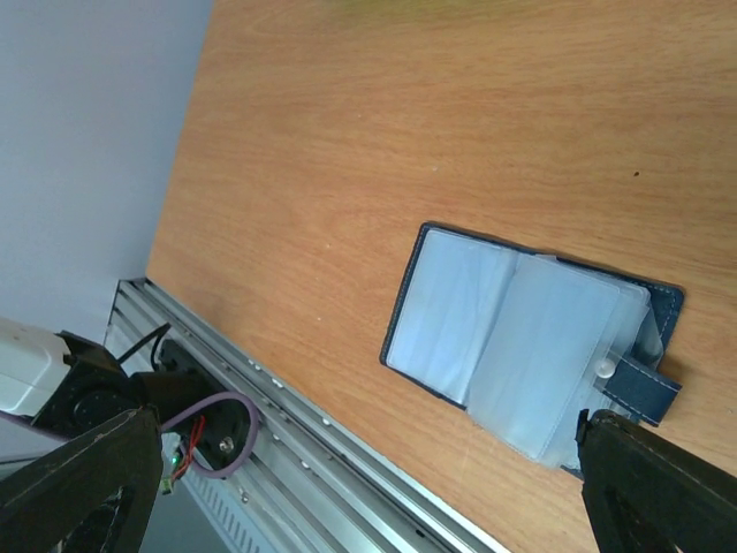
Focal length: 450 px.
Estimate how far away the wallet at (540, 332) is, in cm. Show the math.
Physical size ≈ 10.2 cm
Opposite edges: (510, 445), (561, 257)
Size in pixels = sqrt((561 - 510)^2 + (445 - 257)^2) = 195 px
Distance from the camera = focal length * physical size / size in pixels = 450 * 10.2 / 195 = 23.5 cm
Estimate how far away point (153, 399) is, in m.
0.42
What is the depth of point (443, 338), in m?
0.28
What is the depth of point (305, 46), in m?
0.44
